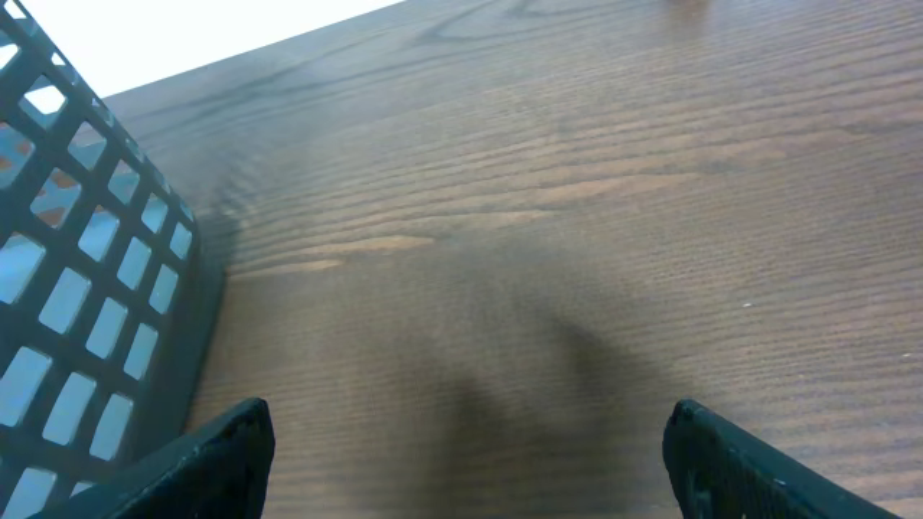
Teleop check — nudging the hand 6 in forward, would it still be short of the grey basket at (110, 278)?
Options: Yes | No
No

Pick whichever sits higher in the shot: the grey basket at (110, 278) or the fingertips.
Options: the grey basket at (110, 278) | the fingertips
the grey basket at (110, 278)

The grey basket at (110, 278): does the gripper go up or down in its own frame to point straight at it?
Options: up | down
down

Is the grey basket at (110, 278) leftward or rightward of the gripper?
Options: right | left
left

